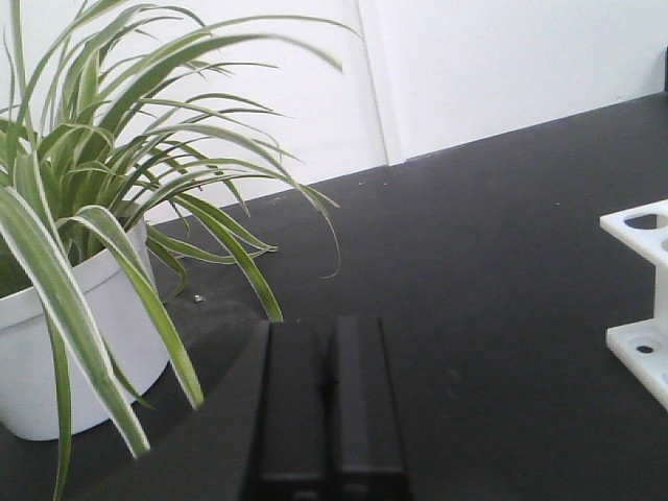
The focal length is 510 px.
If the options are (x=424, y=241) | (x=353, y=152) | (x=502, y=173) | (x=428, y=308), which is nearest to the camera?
(x=428, y=308)

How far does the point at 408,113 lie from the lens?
2.555 feet

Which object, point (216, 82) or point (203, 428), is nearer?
point (203, 428)

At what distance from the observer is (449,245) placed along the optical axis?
524 millimetres

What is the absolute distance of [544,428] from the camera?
0.304m

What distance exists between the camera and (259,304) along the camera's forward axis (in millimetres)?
504

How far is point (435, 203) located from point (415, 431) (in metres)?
0.566

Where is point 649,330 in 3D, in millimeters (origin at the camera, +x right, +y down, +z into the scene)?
(217, 68, 345)

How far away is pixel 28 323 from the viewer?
0.324 m

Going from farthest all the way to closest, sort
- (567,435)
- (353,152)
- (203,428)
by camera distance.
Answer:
(353,152) > (567,435) > (203,428)

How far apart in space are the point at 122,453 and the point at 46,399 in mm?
66

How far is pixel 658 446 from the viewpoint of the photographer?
0.276 m

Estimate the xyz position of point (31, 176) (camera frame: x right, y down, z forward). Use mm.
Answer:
(-158, -28, 282)

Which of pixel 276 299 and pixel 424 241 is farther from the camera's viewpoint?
pixel 424 241

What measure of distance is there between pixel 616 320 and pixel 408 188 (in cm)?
35.2

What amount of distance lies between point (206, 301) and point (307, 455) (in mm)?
471

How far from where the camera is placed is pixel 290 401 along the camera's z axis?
9.2 cm

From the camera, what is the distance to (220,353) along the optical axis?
44.5 centimetres

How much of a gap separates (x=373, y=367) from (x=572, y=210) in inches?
19.88

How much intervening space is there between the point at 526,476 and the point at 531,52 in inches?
25.80

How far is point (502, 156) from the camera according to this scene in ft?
2.362

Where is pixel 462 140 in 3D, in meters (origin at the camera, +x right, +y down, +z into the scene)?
(0.218, -0.138, 0.804)

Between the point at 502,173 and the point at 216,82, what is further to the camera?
the point at 216,82
